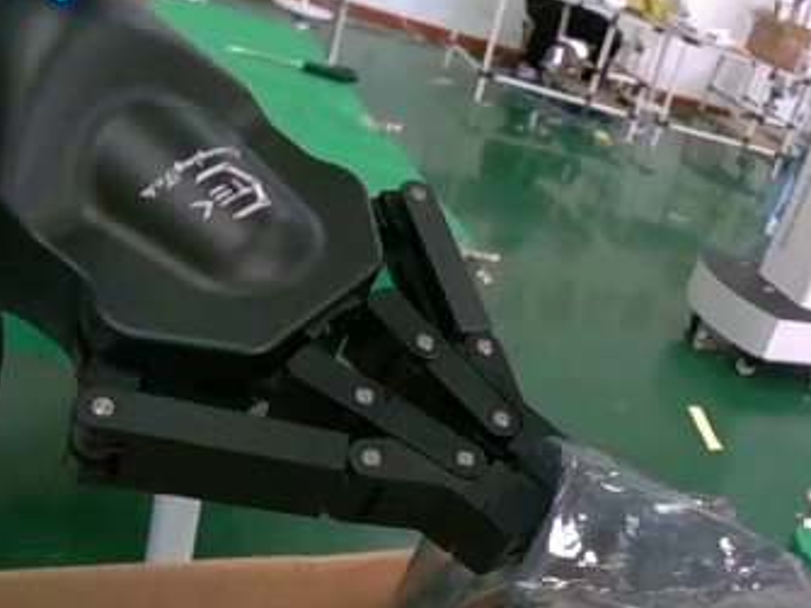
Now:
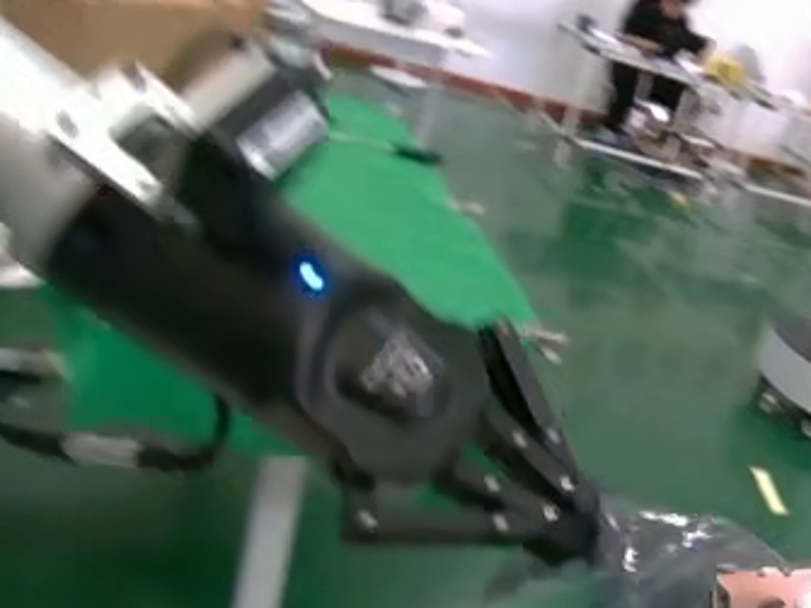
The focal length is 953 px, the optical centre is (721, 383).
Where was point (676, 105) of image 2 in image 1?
[599, 41]
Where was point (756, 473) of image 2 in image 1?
[691, 410]
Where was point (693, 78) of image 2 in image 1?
[616, 12]
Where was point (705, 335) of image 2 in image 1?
[634, 274]
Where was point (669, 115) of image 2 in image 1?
[591, 51]
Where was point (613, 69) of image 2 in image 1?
[532, 1]
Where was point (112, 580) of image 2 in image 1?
[5, 530]
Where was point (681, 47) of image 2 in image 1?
out of view
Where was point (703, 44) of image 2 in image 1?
out of view
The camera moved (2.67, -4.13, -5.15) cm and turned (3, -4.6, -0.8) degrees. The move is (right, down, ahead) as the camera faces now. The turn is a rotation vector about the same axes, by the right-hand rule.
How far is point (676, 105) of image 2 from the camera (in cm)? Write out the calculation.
Match in image 1: (599, 41)
Lens distortion: small
Corrected for the turn = (599, 41) rotated by (-3, 4.6, 0.8) degrees = (682, 97)
Shift in y = 97 - 105 = -8 px, too small to triangulate
Depth ≈ 605.0 cm
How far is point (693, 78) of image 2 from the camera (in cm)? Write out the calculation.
Match in image 1: (616, 12)
Lens distortion: small
Corrected for the turn = (616, 12) rotated by (-3, 4.6, 0.8) degrees = (699, 69)
Shift in y = 69 - 78 = -9 px, too small to triangulate
Depth ≈ 563.5 cm
